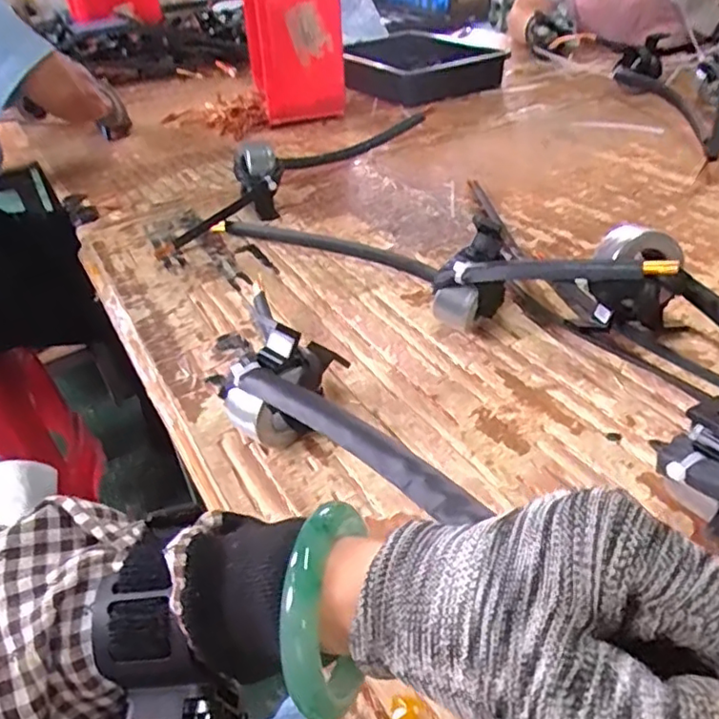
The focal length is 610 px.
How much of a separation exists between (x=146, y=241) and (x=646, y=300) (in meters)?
0.544

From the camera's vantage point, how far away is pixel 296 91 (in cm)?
98.4

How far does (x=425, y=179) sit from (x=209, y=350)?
410mm

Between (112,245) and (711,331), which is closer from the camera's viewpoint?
(711,331)

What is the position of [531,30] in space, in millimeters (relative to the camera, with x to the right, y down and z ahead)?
(344, -659, 1228)

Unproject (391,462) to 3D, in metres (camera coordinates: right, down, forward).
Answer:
(0.015, 0.050, 0.297)

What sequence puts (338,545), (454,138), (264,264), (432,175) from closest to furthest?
1. (338,545)
2. (264,264)
3. (432,175)
4. (454,138)

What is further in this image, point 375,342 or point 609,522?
point 375,342

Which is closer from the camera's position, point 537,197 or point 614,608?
point 614,608

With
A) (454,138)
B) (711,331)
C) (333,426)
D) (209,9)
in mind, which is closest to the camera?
(333,426)

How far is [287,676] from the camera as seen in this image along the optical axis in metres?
0.183

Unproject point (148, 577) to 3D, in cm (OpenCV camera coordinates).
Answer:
(-7.2, 7.5, 21.0)

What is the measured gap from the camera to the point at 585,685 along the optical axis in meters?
0.138

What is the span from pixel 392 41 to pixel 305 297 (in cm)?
91.6

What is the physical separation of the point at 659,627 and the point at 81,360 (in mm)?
1605

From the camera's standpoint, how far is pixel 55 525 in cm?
23.1

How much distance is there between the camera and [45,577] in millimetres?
218

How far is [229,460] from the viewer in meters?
0.452

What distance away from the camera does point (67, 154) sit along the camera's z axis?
101.7cm

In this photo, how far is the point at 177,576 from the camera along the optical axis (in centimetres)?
19.8

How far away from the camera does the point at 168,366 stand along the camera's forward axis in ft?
1.742

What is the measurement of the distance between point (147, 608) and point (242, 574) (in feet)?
0.118

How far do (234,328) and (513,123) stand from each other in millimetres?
633
